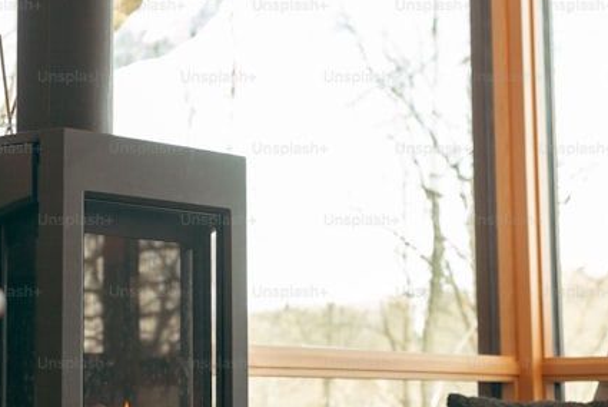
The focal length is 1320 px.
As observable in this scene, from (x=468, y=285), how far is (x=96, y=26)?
2.24m

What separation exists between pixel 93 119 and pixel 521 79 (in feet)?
7.95

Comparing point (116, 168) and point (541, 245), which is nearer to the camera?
point (116, 168)

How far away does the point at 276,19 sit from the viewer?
3846 millimetres

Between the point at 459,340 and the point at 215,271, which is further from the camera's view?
the point at 459,340

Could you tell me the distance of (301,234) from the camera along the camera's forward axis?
12.5ft

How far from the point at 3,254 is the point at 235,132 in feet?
4.62

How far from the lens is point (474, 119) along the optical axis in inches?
177

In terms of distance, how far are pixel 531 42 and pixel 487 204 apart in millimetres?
576

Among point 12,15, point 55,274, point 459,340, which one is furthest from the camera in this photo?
point 459,340

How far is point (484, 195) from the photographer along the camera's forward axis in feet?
14.6

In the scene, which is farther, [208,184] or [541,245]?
[541,245]

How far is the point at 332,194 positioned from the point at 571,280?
1010 mm

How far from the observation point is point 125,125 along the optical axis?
3368mm

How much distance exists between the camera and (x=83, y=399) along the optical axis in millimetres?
2220

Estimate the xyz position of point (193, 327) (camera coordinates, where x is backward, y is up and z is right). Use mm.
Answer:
(-2442, -231, -205)

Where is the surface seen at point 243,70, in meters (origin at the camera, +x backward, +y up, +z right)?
(-3.72, 0.37, -0.17)

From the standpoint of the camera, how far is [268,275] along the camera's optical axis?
146 inches

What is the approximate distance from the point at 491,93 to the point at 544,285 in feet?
2.18

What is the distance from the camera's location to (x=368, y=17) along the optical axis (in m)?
4.17

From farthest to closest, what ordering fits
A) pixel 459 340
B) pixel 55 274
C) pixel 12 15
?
pixel 459 340, pixel 12 15, pixel 55 274

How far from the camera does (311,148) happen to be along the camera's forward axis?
3.89 metres

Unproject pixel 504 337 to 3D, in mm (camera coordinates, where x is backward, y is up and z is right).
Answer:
(-4365, -435, 644)
